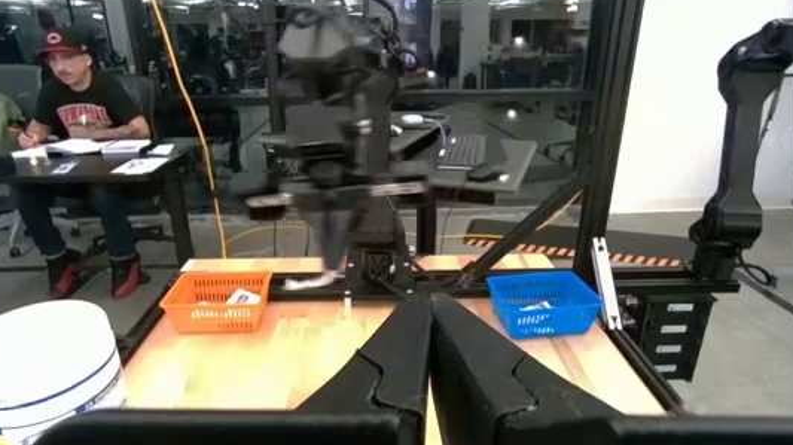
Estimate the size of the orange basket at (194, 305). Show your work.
Actual size ≈ 15.6 cm
Opposite edges: (161, 303), (265, 301)
Size in the image = √((265 − 161)² + (303 − 301)²) = 104 px
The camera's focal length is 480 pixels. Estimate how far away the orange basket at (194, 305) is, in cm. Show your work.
Depth = focal length × actual size ÷ size in the image = 480 × 15.6 ÷ 104 = 72.0 cm
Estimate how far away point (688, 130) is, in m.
3.133
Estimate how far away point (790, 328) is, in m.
2.141
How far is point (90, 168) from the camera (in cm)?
185.4
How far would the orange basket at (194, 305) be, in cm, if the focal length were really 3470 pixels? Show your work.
Depth = focal length × actual size ÷ size in the image = 3470 × 15.6 ÷ 104 = 520.5 cm
